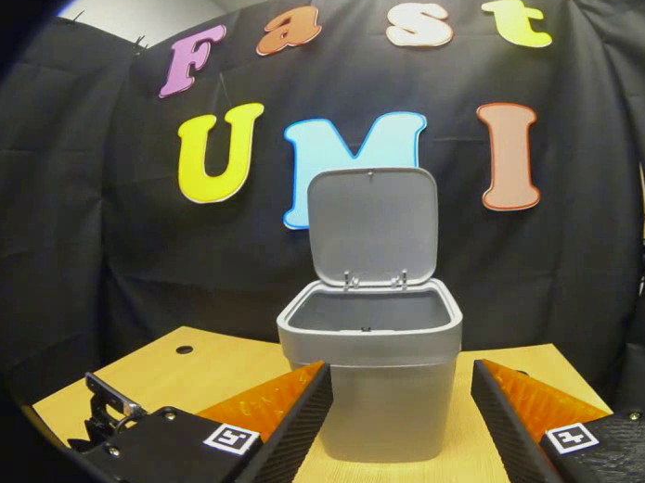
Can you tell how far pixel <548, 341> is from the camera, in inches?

22.2 in

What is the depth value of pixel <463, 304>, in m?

0.631 m

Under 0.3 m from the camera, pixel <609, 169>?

no

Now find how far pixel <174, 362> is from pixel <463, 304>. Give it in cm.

76.5 cm

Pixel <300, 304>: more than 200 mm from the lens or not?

yes

